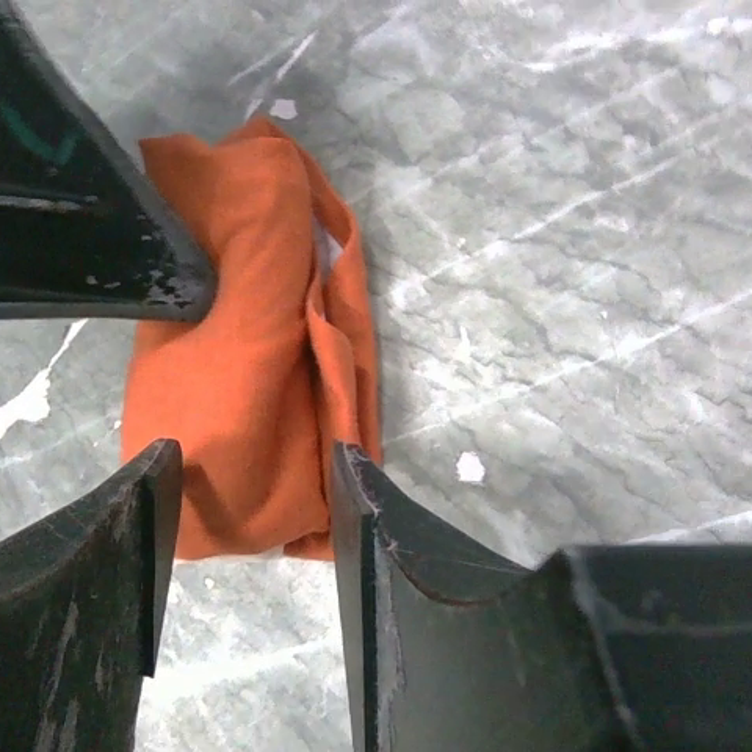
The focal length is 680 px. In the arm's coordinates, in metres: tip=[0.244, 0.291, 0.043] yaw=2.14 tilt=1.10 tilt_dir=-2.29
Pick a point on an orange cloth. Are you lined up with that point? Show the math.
Orange cloth: pixel (254, 379)
Going straight down, the gripper lands at: (276, 459)
Error right in the image ≈ -0.002 m
Error up in the image ≈ 0.018 m
Image right, in the arm's axes = (cos(yaw), sin(yaw)) = (cos(2.14), sin(2.14)) = (-0.539, 0.842)
Image up, in the arm's axes = (-sin(yaw), cos(yaw)) = (-0.842, -0.539)
Move = error right × image right + error up × image up = -0.002 × (-0.539, 0.842) + 0.018 × (-0.842, -0.539) = (-0.014, -0.011) m
Goal = tip + move = (0.244, 0.291) + (-0.014, -0.011) = (0.230, 0.280) m
Distance to move = √((-0.014)² + (-0.011)²) = 0.018 m
Lined up (within 0.02 m)? 0.018 < 0.02, so yes
